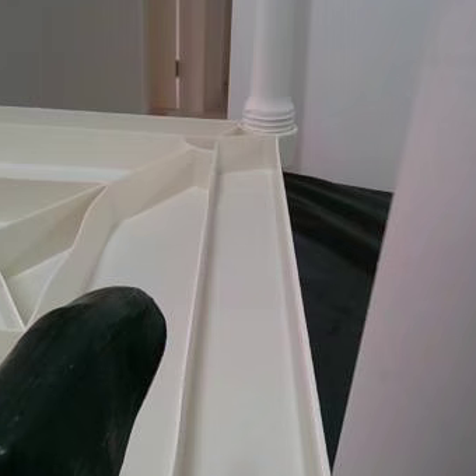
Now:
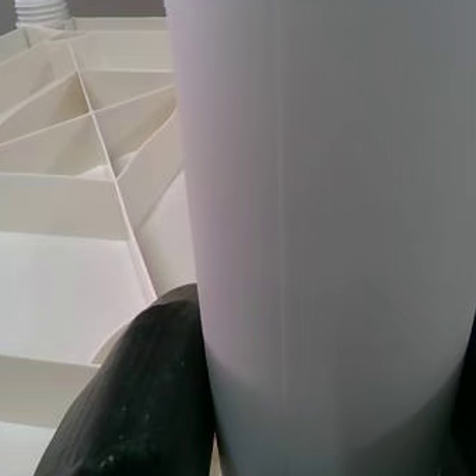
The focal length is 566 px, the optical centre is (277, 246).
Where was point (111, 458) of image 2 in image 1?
on the gripper
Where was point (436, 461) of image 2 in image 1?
on the gripper
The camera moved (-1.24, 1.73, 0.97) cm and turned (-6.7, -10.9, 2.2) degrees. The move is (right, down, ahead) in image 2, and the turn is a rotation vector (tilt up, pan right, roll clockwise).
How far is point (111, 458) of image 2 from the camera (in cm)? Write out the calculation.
In image 1: it moves with the camera, so can't triangulate
Depth: about 5.6 cm
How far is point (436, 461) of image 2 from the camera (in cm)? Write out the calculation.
In image 1: it moves with the camera, so can't triangulate
Depth: about 7.5 cm
